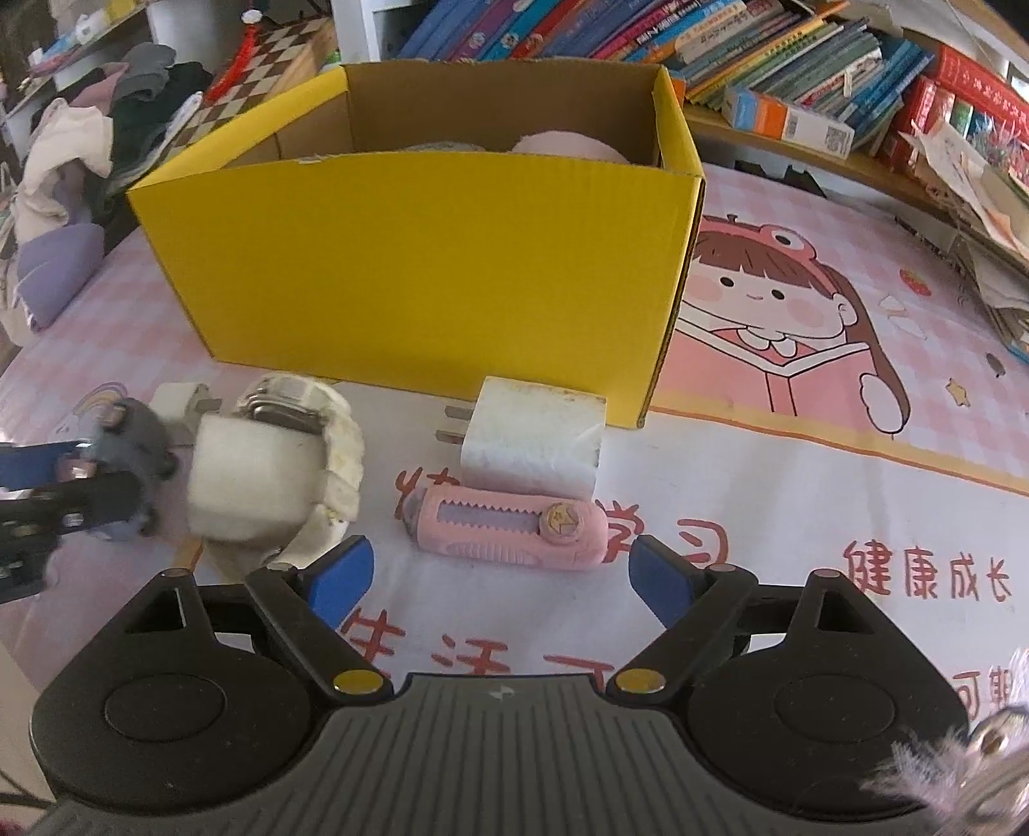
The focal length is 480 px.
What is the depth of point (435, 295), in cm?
16.9
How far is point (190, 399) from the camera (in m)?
0.19
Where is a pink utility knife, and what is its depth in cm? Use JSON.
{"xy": [548, 532], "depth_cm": 16.1}
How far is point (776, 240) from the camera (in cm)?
30.6
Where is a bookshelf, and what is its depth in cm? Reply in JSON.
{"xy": [705, 123], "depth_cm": 38.0}
